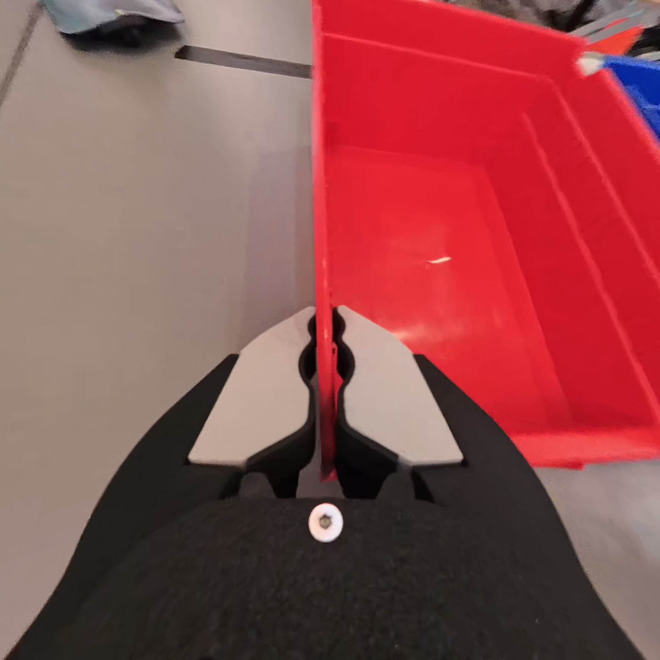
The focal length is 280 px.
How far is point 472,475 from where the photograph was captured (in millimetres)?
60

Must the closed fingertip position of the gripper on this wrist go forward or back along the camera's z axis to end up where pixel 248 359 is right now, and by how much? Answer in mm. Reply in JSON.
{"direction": "back", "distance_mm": 51}

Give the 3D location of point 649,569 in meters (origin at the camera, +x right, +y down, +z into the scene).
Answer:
(0.210, 0.157, 0.182)

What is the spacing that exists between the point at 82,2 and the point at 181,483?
427 millimetres

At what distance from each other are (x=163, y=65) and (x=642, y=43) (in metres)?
3.45

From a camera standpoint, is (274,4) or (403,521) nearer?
(403,521)

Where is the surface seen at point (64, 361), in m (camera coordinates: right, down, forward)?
(-0.162, 0.019, 0.169)

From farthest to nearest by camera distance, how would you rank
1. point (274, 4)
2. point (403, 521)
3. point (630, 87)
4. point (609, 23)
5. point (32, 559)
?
point (609, 23)
point (274, 4)
point (630, 87)
point (32, 559)
point (403, 521)

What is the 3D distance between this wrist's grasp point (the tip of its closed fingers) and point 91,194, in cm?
21.3

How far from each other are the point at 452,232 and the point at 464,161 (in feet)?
0.32

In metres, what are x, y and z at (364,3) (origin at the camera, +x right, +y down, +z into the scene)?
(0.023, -0.218, 0.185)

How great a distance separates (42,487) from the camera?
0.15 meters

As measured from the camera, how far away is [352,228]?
23.8 cm

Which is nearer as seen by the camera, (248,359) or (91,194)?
(248,359)

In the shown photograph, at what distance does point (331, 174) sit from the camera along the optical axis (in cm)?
25.6

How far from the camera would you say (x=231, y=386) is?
0.270 feet

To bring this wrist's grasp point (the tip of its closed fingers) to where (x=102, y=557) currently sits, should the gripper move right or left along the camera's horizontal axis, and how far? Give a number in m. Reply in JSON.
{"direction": "left", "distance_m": 0.038}

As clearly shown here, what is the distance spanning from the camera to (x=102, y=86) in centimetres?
24.9

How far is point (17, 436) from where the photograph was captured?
152 millimetres

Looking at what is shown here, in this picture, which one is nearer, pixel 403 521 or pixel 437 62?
pixel 403 521

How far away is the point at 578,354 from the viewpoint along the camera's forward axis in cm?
20.4

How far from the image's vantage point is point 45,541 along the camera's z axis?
0.14 m

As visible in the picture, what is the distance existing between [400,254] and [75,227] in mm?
247

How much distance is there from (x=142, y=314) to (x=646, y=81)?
0.43 metres

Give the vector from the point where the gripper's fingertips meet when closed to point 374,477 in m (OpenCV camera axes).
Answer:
(0.013, 0.047, -0.073)

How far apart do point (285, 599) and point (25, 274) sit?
0.826ft

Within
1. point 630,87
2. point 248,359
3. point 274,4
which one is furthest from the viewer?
point 274,4
